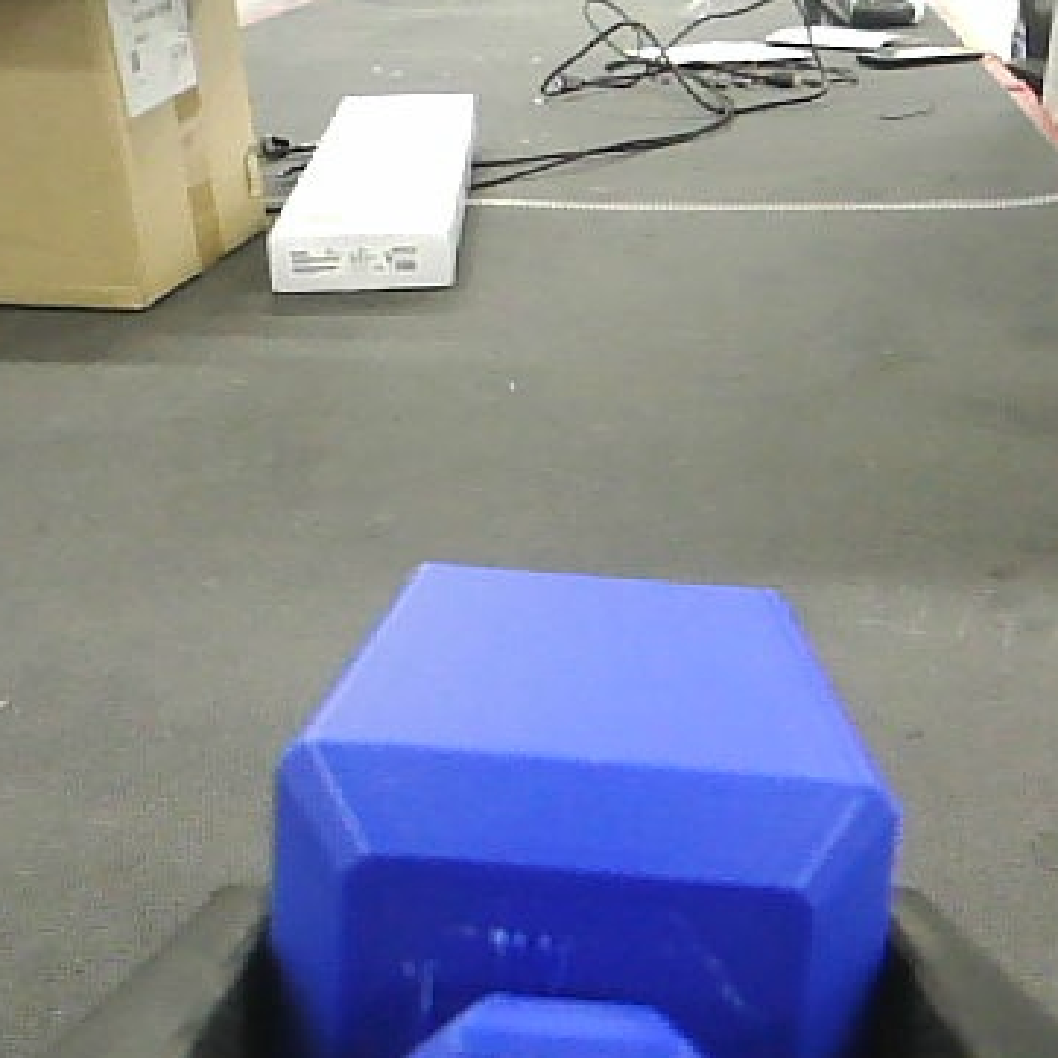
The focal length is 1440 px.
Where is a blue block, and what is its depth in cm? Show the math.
Position in the image: (597, 793)
Endpoints: (269, 936), (872, 981)
Apparent span = sqrt((872 - 269)^2 + (981 - 936)^2) = 605 px
Actual span ≈ 4.5 cm
Depth = focal length * actual span / apparent span = 1440 * 4.5 / 605 = 10.7 cm
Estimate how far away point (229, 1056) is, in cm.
10.0
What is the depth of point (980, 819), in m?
0.522
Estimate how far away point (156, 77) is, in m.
1.065
